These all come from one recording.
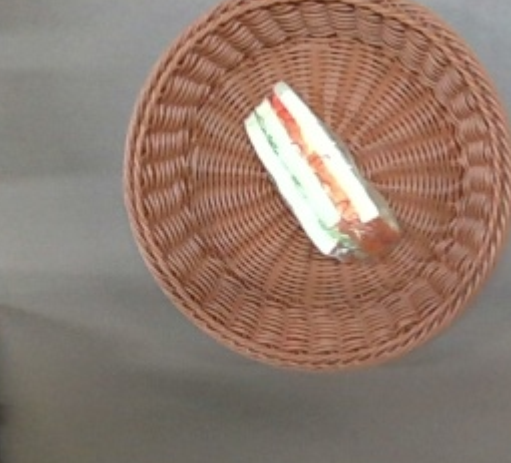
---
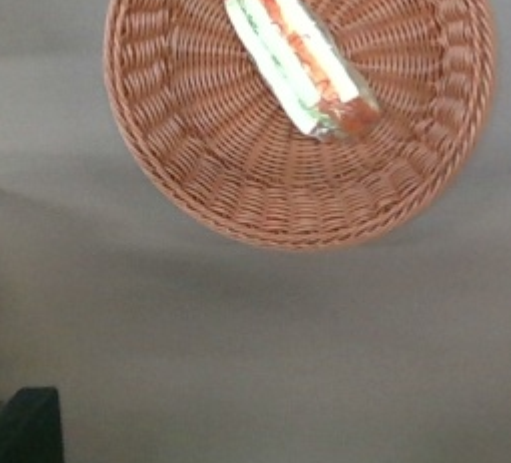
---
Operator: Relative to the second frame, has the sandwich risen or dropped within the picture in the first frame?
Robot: dropped
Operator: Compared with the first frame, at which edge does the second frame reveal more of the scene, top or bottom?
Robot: bottom
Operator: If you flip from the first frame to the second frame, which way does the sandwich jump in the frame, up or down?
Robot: up
